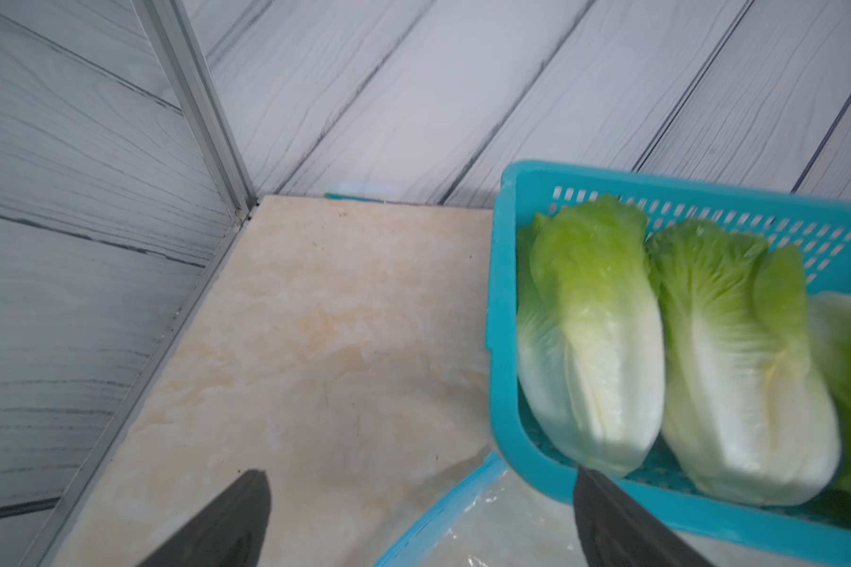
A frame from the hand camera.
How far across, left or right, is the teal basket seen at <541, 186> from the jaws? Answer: right by 11.4 cm
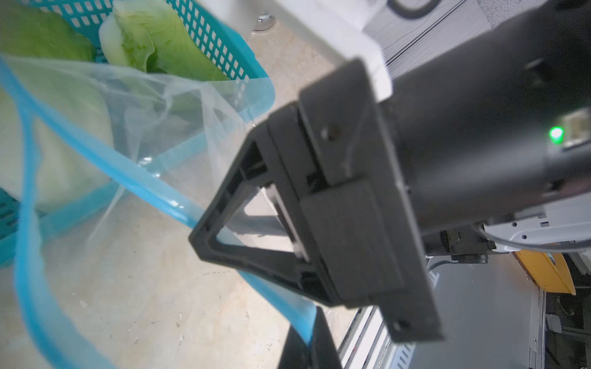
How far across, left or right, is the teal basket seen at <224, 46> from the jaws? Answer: left by 9.3 cm
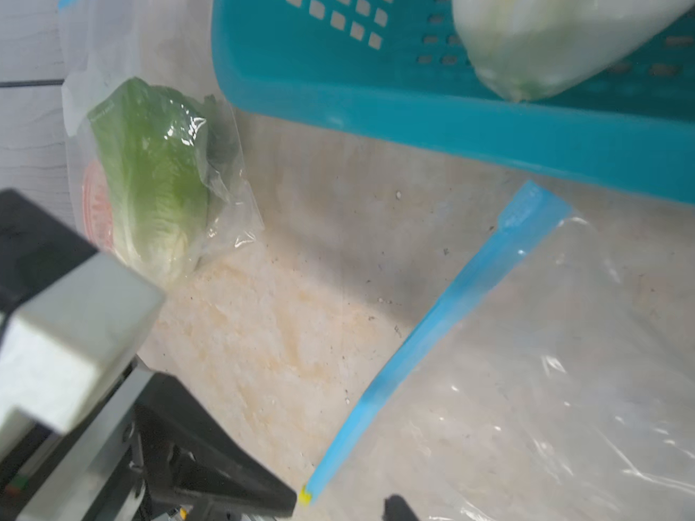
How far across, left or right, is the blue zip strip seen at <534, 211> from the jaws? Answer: right by 10.9 cm
